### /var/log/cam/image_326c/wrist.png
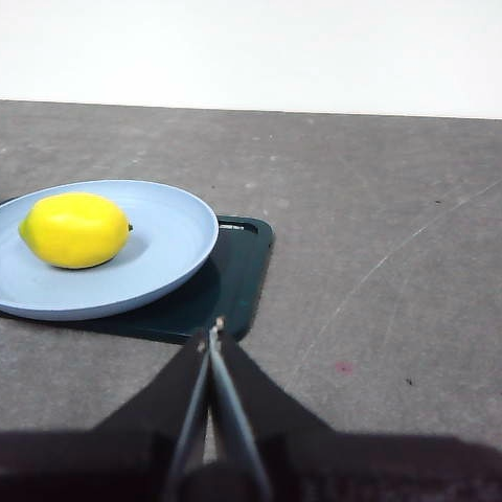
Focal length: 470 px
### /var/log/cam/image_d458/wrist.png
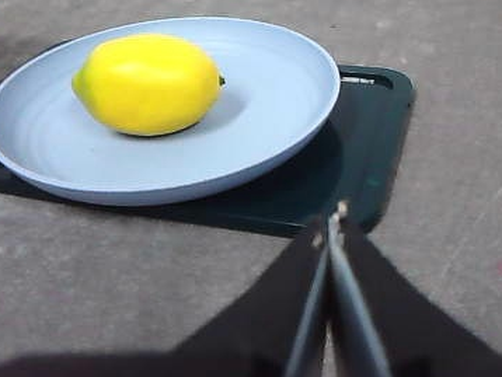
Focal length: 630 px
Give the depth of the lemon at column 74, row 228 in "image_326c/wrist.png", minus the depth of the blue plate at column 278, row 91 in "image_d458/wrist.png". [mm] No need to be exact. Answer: -61 mm
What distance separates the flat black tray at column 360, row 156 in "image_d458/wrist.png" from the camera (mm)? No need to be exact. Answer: 351 mm
